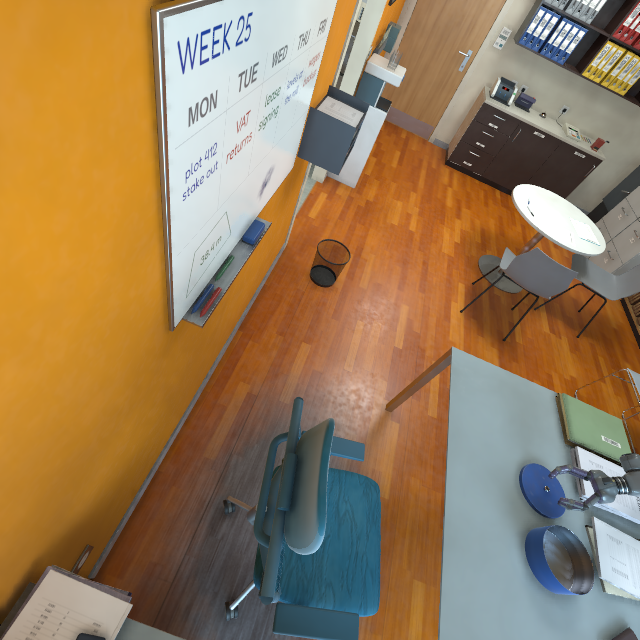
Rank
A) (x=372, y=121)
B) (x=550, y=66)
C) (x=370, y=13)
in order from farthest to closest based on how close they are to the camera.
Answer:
(x=550, y=66)
(x=372, y=121)
(x=370, y=13)

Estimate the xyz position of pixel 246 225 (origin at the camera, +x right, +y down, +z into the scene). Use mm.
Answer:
(-285, -366, 1361)

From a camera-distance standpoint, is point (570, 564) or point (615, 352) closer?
point (570, 564)

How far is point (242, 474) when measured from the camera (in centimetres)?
179.6

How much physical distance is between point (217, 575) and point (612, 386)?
3.460 m

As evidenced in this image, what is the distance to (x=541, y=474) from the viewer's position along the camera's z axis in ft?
4.696

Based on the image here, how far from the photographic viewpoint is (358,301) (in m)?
2.763

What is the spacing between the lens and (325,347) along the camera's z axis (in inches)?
94.93

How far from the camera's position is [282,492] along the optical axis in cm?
79.5

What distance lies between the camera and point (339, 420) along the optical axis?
213.0 cm

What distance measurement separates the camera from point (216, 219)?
100.7cm

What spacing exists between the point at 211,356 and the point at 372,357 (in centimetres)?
113.2

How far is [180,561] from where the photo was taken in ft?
4.997

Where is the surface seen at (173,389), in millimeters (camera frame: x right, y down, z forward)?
(-586, 278, 1404)

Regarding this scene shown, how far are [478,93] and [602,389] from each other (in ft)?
12.499

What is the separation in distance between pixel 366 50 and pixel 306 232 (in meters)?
1.431

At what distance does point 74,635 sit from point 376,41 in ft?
13.009

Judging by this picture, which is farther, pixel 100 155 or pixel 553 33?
pixel 553 33

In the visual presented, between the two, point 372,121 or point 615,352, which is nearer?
point 372,121

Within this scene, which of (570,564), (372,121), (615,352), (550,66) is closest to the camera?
(570,564)

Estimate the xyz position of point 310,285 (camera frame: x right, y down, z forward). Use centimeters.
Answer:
(-7.3, -26.6, 270.6)

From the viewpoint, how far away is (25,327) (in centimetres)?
49.0

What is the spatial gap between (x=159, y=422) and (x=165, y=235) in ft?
3.064
